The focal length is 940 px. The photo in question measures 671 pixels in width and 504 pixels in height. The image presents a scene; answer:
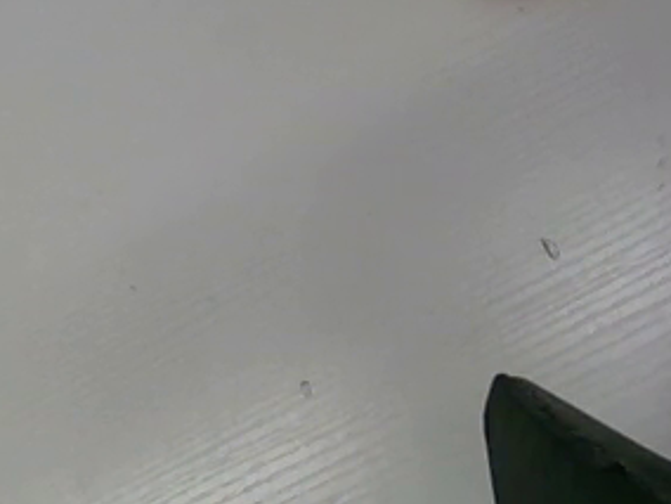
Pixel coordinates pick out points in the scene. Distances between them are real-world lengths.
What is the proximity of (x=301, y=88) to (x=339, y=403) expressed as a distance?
0.111m

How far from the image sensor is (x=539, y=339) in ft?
0.976

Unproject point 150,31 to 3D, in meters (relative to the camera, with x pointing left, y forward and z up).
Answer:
(0.071, 0.356, 0.084)

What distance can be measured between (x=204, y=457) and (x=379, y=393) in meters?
0.065

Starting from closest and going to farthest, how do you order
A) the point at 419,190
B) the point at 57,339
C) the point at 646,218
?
1. the point at 646,218
2. the point at 419,190
3. the point at 57,339

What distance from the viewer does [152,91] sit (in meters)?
0.350

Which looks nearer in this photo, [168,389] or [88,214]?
[168,389]

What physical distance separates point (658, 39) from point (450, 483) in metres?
0.154

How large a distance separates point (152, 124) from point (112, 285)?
62 millimetres

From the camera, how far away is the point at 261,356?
1.051 feet

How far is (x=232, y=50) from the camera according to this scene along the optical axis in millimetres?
345

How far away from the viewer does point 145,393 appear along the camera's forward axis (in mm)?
329

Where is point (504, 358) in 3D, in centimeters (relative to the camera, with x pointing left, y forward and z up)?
(-5.3, 29.9, -3.4)

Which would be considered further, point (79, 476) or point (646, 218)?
point (79, 476)

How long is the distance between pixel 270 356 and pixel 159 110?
103 mm

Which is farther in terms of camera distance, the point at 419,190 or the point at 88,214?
the point at 88,214

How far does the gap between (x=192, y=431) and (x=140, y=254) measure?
0.068m

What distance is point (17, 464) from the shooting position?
337 mm

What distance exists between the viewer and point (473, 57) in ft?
1.050

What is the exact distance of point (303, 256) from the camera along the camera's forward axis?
0.323m

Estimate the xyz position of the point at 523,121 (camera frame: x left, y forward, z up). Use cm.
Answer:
(-6.0, 31.2, 4.2)

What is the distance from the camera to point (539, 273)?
0.301m

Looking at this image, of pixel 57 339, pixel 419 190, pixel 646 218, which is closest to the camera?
pixel 646 218
